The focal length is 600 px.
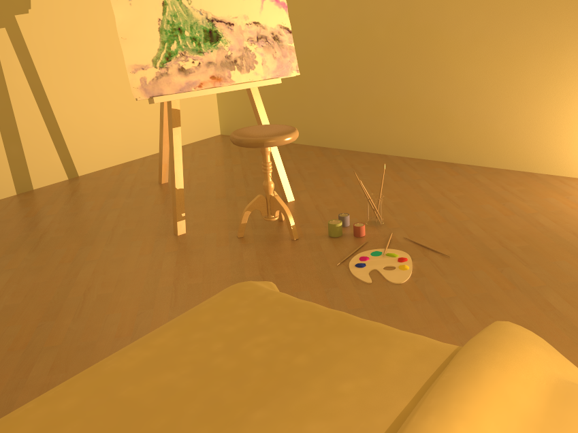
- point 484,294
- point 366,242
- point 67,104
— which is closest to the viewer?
point 484,294

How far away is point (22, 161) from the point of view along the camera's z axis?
4214mm

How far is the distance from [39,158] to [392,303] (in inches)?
117

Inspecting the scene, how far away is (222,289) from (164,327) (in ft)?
3.69

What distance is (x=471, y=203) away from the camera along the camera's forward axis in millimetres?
3455

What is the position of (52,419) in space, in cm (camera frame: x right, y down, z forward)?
(-47, 40, 122)

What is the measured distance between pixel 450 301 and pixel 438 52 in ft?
7.42

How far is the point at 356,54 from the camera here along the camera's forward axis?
177 inches

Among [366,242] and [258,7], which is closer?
[366,242]

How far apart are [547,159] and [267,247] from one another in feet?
6.64

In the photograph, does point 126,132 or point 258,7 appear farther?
point 126,132

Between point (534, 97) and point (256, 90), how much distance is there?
1774 mm

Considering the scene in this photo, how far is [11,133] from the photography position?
162 inches

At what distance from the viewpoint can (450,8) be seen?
3.94 metres

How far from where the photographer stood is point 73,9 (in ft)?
14.2

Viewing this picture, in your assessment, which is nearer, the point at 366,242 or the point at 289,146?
the point at 366,242

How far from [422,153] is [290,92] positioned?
1.27m

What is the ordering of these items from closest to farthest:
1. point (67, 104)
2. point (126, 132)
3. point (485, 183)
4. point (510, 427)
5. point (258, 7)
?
1. point (510, 427)
2. point (258, 7)
3. point (485, 183)
4. point (67, 104)
5. point (126, 132)

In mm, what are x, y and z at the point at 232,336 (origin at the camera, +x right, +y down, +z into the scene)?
(-136, 290, 1466)

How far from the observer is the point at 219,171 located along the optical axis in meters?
4.44

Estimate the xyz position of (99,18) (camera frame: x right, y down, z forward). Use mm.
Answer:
(-1396, -1456, 4481)

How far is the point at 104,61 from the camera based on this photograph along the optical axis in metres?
4.58

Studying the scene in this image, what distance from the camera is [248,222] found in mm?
3414
